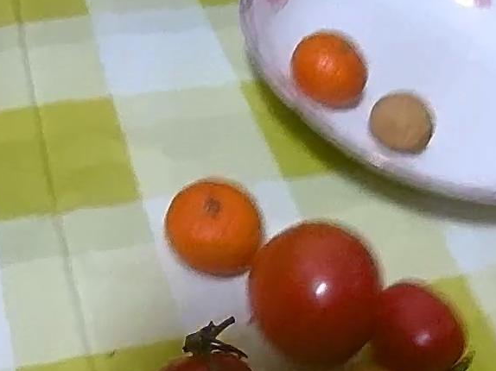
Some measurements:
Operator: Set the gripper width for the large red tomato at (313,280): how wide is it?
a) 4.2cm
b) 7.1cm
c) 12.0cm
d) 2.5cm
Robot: a)
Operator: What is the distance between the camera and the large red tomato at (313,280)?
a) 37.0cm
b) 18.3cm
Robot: b)
